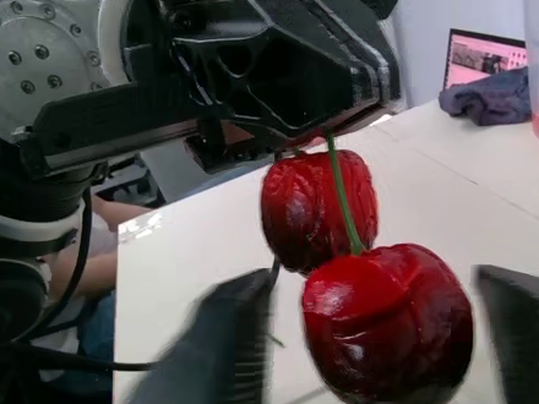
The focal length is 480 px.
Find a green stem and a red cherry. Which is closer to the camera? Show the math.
Green stem: pixel (350, 234), depth ≈ 10.1 cm
Red cherry: pixel (388, 310), depth ≈ 7.9 cm
Depths: 7.9 < 10.1
Answer: red cherry
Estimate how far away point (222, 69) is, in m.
0.10
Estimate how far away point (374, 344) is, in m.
0.08
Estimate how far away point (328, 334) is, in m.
0.08
